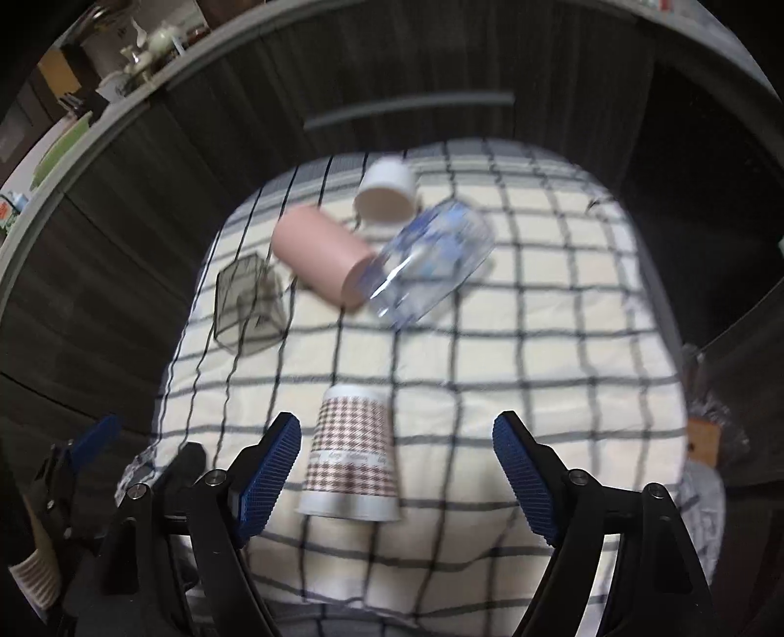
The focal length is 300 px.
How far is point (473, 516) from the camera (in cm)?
19.7
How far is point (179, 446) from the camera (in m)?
0.268
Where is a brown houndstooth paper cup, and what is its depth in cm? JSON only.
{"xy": [349, 480], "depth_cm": 17.0}
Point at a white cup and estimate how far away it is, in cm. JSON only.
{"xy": [385, 197], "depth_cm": 29.0}
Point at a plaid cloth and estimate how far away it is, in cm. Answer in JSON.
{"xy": [553, 337], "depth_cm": 24.5}
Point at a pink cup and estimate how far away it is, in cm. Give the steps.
Position in the image: (319, 251)
Edges: (305, 283), (345, 228)
Apparent size = √((345 - 305)² + (283 - 228)²) = 68 px
True size ≈ 6.5 cm
Depth = focal length · true size / apparent size = 300 · 6.5 / 68 = 28.7 cm
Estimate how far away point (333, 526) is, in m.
0.212
